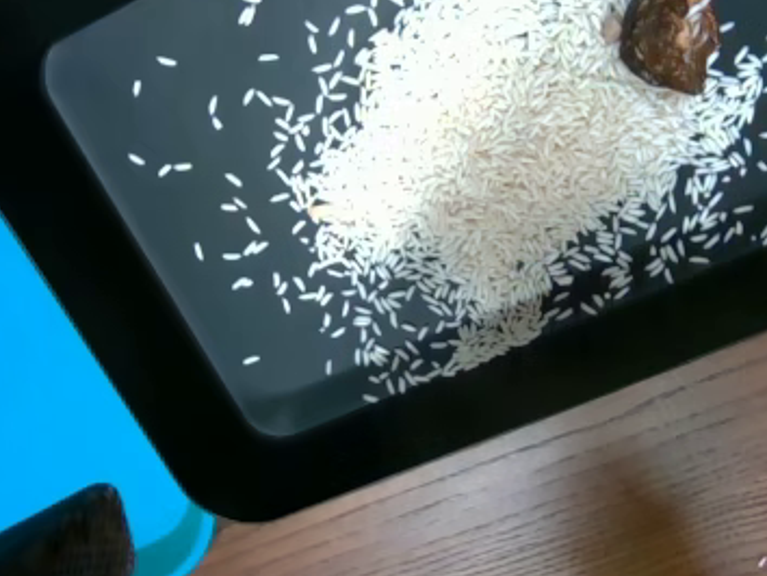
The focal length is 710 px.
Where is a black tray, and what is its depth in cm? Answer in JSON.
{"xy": [263, 457], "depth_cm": 27.3}
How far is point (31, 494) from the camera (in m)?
0.29
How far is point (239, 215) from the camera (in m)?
0.25
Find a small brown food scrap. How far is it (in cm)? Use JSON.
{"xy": [672, 20], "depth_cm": 20.5}
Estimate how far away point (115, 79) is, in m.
0.24
